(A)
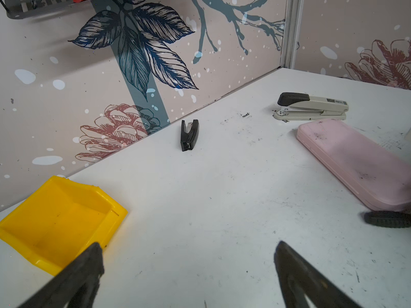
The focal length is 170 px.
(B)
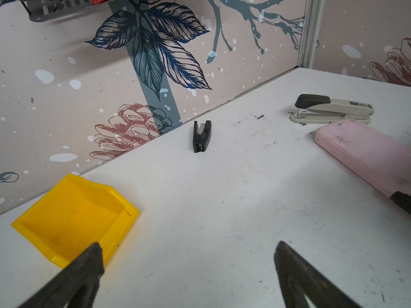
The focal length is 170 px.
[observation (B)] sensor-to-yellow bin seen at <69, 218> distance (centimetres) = 37.9
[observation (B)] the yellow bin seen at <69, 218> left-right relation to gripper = left
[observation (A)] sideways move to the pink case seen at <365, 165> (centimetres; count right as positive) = 29.5
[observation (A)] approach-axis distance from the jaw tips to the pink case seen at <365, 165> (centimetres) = 17.7
